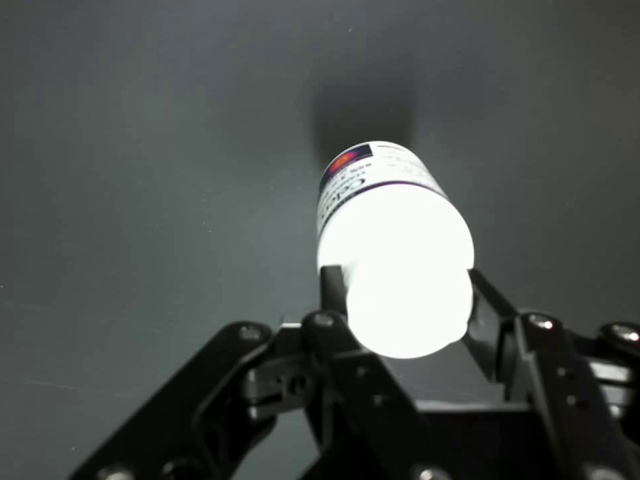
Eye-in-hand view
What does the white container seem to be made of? Plastic
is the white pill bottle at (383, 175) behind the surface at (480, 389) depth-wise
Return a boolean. false
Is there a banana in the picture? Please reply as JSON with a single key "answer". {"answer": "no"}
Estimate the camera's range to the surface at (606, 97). The depth is 280 mm.
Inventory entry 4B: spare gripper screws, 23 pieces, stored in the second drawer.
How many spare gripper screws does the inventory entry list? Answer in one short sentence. The entry lists 23 pieces.
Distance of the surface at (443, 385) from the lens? 348 mm or so.
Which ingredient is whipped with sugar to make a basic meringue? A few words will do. Egg whites
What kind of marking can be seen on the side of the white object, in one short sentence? It has a printed label with dark lettering and a reddish-orange spot on a dark patch.
